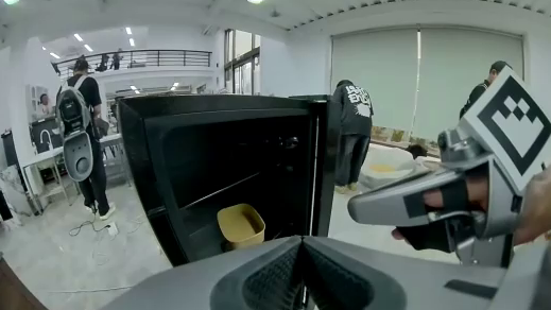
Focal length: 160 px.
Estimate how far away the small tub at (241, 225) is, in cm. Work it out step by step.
Real size: about 12.5 cm
Edge pixels: (222, 232), (263, 219)
Size in the image = sqrt((263 - 222)^2 + (232 - 219)^2) = 43 px
Depth = focal length * real size / size in the image = 160 * 12.5 / 43 = 46.5 cm
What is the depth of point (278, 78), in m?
3.884
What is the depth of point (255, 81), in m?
5.029
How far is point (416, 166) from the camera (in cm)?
193.8
